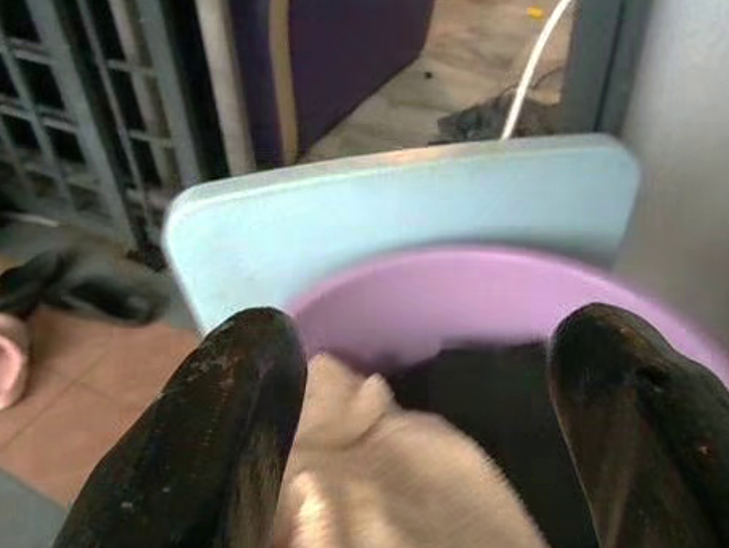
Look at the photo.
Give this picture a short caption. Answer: Gripper over a laundry tub
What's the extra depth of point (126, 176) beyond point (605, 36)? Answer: approximately 572 millimetres
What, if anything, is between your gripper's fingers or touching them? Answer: A piece of fabric
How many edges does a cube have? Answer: A cube has twelve edges.
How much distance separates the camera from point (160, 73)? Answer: approximately 1078 millimetres
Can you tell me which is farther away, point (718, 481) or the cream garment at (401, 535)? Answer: the cream garment at (401, 535)
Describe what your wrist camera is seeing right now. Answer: Two dark gripper fingers reach over a round purple tub containing beige and black cloth, with a pale blue board behind it and a metal grille gate and tiled floor to the left.
